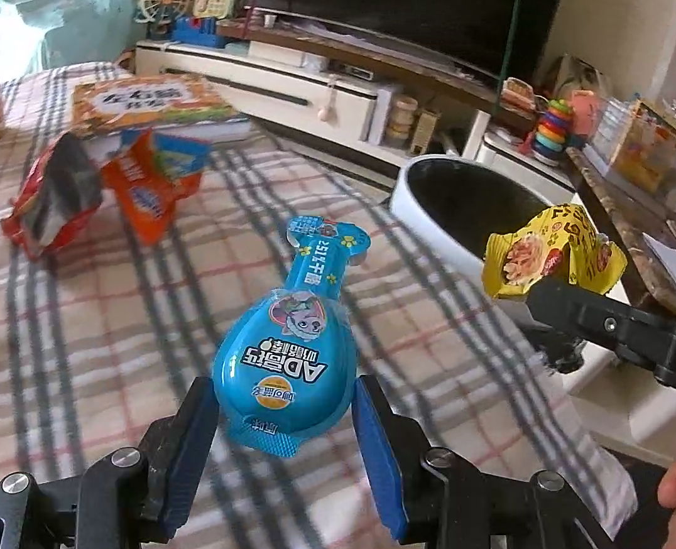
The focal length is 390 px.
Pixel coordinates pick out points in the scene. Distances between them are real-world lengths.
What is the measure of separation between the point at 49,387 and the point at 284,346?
11.7 centimetres

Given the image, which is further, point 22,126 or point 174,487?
point 22,126

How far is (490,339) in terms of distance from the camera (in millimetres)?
219

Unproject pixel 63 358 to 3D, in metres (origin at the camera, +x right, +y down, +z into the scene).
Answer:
(-0.127, 0.039, 0.145)

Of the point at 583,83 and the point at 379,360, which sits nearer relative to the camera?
the point at 379,360

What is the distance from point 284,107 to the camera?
1.401 m

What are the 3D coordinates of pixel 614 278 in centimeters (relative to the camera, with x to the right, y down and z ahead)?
(12.4, 0.1, 14.1)

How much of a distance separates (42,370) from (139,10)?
6.232 ft

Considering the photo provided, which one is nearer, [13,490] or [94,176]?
[13,490]

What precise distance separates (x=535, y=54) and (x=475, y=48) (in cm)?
23.0

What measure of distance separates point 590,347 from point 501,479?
783 mm

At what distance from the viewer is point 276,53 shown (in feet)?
4.354

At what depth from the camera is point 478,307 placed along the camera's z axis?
0.230 metres

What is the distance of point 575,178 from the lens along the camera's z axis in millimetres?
867

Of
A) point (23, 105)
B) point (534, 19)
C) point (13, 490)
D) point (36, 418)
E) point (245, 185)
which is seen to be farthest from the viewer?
point (534, 19)

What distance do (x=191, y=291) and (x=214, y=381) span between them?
98 mm

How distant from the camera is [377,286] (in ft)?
0.759

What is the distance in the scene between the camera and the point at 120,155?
194 millimetres

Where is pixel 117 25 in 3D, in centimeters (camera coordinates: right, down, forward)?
(-94.1, -115.3, 127.4)

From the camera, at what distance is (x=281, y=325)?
0.397 feet

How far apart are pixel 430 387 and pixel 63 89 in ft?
1.827

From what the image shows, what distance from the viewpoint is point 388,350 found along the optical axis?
0.668 feet

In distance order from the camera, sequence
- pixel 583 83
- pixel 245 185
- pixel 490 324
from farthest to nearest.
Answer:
1. pixel 583 83
2. pixel 245 185
3. pixel 490 324
